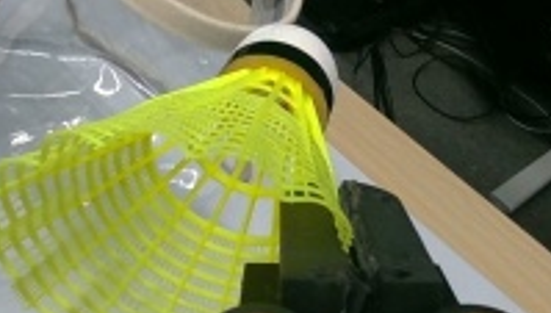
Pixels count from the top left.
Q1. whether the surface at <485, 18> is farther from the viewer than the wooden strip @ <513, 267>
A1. Yes.

